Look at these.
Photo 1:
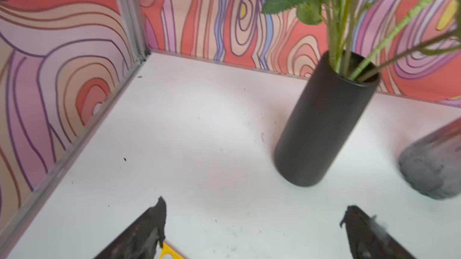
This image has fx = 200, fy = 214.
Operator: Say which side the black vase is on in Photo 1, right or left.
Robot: Right.
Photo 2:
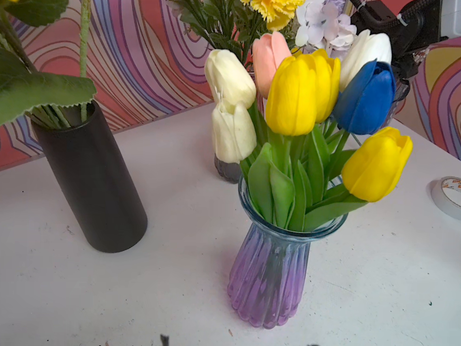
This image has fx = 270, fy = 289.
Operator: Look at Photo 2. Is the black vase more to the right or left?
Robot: Left.
